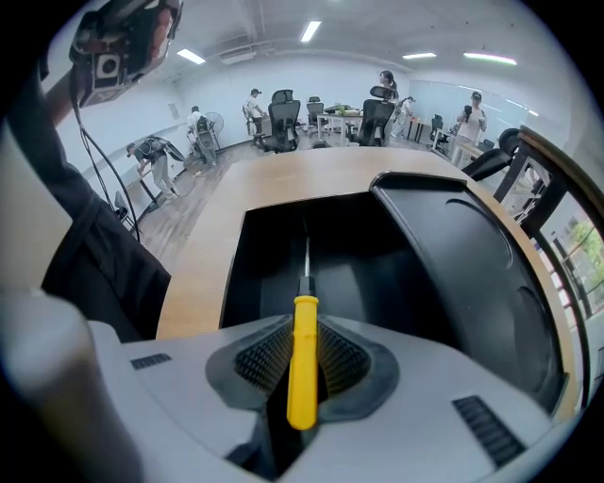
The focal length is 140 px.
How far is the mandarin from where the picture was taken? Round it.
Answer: no mandarin visible
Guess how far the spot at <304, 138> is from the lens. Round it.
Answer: 344 cm
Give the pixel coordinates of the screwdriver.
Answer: <302, 363>
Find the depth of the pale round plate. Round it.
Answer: pale round plate not visible
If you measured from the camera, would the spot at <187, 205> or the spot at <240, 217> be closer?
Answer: the spot at <240, 217>
